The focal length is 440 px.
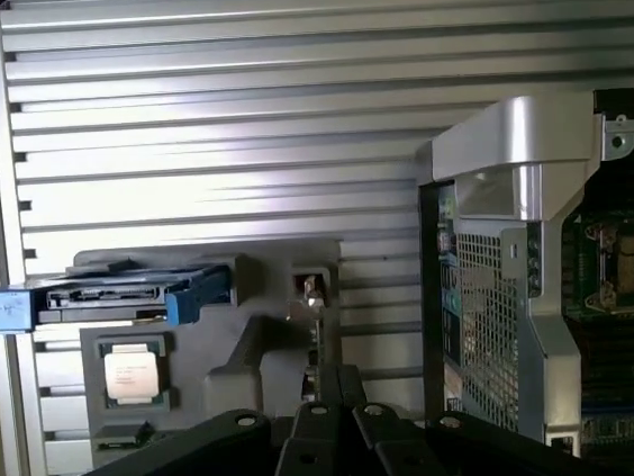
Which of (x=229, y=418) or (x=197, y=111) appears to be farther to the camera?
(x=197, y=111)

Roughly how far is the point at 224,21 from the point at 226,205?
0.147m

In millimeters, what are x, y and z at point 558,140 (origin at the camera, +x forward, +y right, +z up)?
(199, 107, 43)

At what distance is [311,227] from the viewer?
0.365 m

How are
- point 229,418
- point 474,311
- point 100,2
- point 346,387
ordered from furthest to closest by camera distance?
point 100,2 > point 474,311 > point 346,387 > point 229,418

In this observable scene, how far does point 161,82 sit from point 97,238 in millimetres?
138

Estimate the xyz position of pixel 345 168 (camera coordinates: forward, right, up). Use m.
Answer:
(0.364, 0.023, 0.057)

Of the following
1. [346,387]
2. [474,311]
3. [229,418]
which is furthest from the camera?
[474,311]

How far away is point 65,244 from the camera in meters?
0.360

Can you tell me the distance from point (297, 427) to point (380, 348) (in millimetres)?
282

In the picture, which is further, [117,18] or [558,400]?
[117,18]

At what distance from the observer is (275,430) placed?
0.106m

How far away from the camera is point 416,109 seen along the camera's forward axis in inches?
14.29

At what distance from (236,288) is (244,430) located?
0.230 m

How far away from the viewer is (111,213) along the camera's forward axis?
14.16 inches

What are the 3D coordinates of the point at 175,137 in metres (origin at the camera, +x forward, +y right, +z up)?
(0.359, -0.115, 0.081)

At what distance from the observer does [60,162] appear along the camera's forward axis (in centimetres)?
35.8

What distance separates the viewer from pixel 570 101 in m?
0.198

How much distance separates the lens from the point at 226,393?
22.2cm

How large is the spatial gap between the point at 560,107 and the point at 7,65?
0.401m

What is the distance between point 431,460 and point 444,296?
277mm

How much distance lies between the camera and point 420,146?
1.194 feet

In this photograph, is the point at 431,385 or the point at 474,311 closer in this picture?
the point at 474,311
